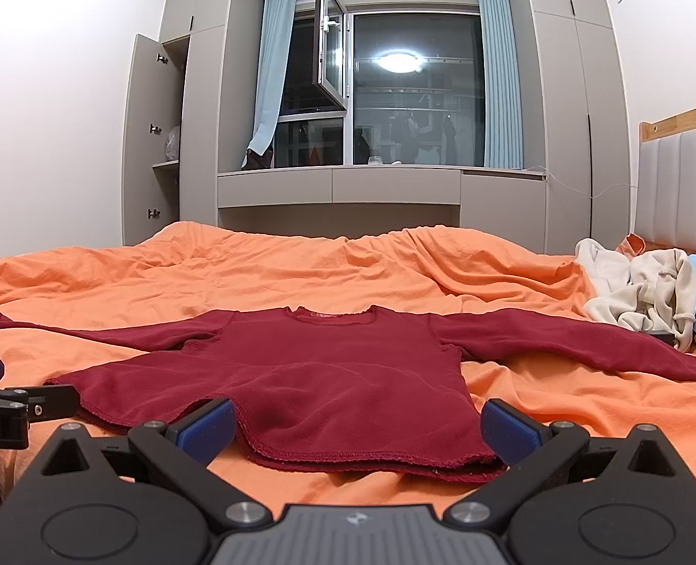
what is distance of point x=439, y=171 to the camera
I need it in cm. It's roughly 190.4 centimeters from the lens.
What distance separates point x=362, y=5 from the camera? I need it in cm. Approximately 239.1 centimeters.
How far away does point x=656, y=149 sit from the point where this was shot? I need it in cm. Somewhere near 110.1 centimeters.
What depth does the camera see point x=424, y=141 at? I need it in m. Point x=424, y=141 sits about 2.730 meters away.
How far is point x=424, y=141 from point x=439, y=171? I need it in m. Approximately 0.965 meters.
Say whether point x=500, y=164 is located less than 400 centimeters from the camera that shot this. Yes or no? Yes.
